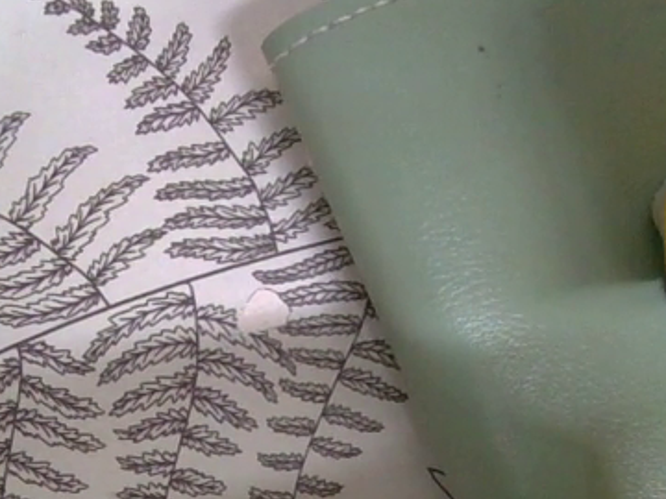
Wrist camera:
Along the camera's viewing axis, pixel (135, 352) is 97 millimeters out.
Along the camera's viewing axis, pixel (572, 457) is 94 millimeters out.
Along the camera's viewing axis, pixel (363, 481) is 102 millimeters out.
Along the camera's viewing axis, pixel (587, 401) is 94 millimeters out.
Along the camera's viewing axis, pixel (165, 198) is 101 millimeters out.
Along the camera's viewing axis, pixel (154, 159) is 101 millimeters out.
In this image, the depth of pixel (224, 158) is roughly 103 millimeters.
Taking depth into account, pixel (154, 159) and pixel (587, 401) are 67 millimeters apart.
